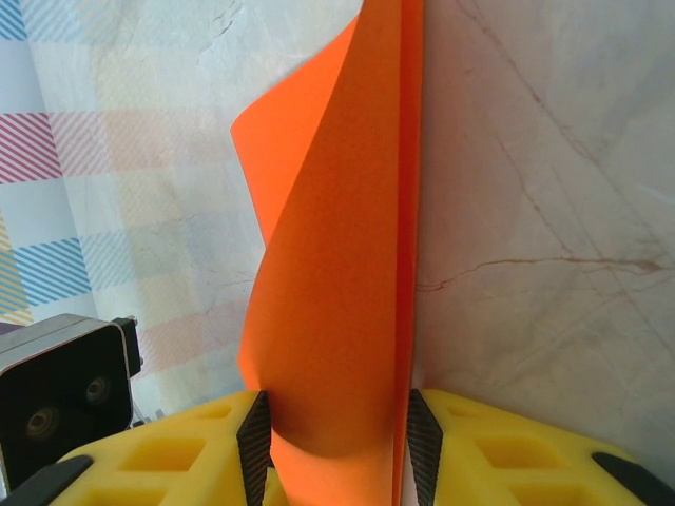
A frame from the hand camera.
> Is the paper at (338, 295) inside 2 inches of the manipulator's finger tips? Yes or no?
Yes
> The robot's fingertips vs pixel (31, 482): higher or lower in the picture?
Higher
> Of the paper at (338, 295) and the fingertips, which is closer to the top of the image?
The paper at (338, 295)
